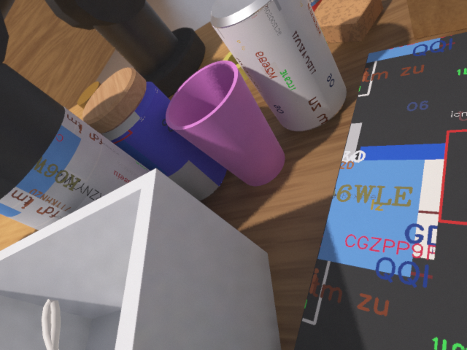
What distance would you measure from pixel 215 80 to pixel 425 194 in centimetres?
16.8

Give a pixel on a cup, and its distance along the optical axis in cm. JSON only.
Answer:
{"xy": [228, 125], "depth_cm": 21.5}

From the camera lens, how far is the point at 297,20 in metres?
0.21

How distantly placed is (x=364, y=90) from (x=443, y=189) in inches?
4.11

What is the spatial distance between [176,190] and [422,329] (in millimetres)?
138

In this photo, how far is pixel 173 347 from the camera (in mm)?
121

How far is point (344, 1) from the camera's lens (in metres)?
0.32

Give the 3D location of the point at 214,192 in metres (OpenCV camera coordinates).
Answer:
(-0.019, 0.017, 0.306)

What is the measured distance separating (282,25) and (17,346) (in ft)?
1.00

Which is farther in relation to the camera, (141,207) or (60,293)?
(60,293)

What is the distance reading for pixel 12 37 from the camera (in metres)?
2.44

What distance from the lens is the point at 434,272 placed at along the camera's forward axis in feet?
0.52

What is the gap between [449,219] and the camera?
0.551 ft

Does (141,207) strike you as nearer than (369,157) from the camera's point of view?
Yes

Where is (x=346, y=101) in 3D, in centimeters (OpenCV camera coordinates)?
(9.9, -6.4, 27.5)

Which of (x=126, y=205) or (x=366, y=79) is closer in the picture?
(x=126, y=205)

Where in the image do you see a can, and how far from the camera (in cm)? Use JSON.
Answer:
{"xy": [283, 58], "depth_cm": 22.1}

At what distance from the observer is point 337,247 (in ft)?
0.64

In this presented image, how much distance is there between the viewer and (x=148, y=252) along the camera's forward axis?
13.0 centimetres
